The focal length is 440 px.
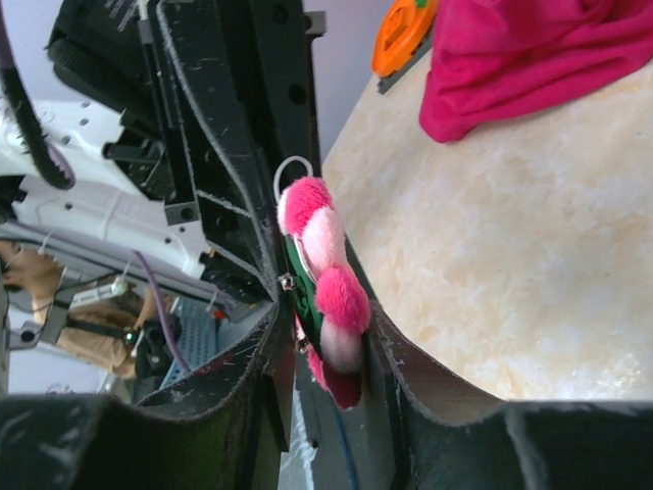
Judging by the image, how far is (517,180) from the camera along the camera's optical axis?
1.088 ft

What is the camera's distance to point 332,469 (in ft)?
1.273

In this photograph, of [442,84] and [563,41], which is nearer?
[563,41]

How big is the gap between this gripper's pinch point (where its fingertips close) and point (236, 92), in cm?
9.3

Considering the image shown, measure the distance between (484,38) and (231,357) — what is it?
32.6 cm

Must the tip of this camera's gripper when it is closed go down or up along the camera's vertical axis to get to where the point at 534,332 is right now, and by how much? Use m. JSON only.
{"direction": "down", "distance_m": 0.033}

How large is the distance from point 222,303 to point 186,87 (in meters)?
0.762

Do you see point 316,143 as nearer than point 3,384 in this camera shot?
Yes

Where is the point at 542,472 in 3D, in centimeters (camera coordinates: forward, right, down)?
(3.0, 1.5, 1.6)

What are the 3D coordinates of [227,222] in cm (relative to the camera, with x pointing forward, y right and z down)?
(20.1, -4.5, -1.0)

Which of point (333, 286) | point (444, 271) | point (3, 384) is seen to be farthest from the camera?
point (3, 384)

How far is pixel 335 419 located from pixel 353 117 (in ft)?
1.578

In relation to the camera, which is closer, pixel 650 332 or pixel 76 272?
pixel 650 332

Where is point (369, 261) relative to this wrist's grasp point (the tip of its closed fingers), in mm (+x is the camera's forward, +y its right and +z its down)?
(342, 48, -3)

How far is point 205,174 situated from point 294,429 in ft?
1.212

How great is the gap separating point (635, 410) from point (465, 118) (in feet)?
1.264

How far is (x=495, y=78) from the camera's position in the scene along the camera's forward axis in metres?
0.361

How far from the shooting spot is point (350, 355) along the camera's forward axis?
0.113 m

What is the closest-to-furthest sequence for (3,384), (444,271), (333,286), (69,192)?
(333,286) → (444,271) → (69,192) → (3,384)

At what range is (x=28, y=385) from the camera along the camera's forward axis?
343.4 cm

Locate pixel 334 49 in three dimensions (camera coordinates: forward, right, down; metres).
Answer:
(0.747, 0.013, -0.331)

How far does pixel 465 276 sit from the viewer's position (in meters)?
0.345

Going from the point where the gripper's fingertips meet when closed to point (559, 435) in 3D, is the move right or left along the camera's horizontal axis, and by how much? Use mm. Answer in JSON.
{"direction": "right", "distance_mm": 17}

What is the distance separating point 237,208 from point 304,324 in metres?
0.064

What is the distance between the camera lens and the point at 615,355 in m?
0.221

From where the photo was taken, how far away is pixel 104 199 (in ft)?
1.500

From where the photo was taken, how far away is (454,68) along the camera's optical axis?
388 millimetres
